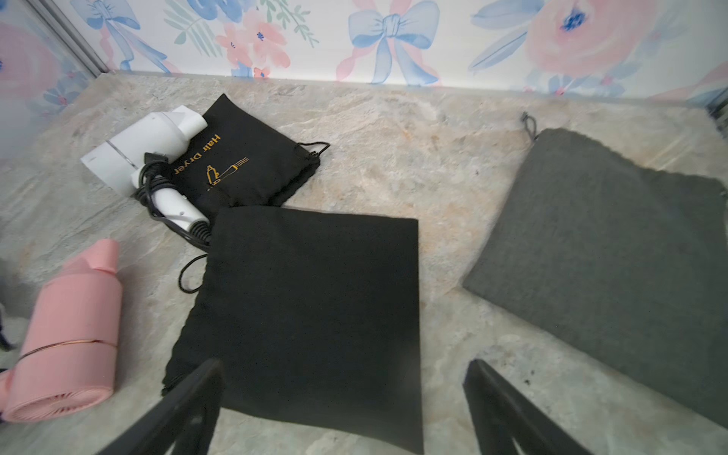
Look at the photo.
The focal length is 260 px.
With one ping from a sonar on the camera, would it pick up the echo off the white dryer at (137,150) before the one off the pink dryer at (74,334)?
[A] yes
[B] no
B
If someone who confuses left with right were asked to point at the object on the left here, which would they point at, the grey pouch at (614,276) or the printed black pouch at (256,165)?
[A] the grey pouch
[B] the printed black pouch
A
To crop this photo so the grey pouch at (614,276) stays in but the white dryer at (137,150) is cut off, which side should I trim from, right or left?
[A] left
[B] right
A
Would the claim 'the plain black pouch at (310,299) sits to the left of the white dryer at (137,150) from the camera's view' be a mistake?
[A] no
[B] yes
B
Which direction should a lid resting on the plain black pouch at (310,299) be shifted in the image to cover the pink dryer at (74,334) instead, right or left?
[A] left
[B] right
A
Sorting by position in the frame with the lowest in the image listed first, which of the printed black pouch at (256,165) or the grey pouch at (614,276) comes first?
[A] the printed black pouch
[B] the grey pouch
B
